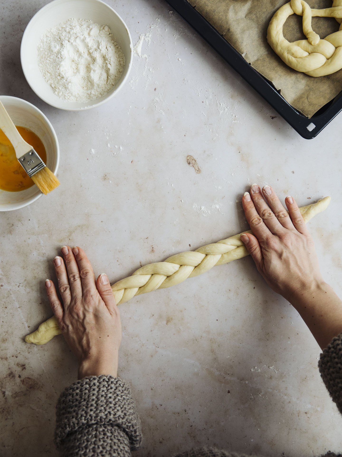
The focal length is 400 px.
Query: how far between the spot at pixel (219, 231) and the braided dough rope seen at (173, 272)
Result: 99 mm
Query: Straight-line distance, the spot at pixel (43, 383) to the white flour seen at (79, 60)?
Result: 467 mm
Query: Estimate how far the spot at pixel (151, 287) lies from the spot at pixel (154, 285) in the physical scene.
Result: 5 mm
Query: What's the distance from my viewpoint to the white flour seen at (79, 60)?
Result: 549 mm
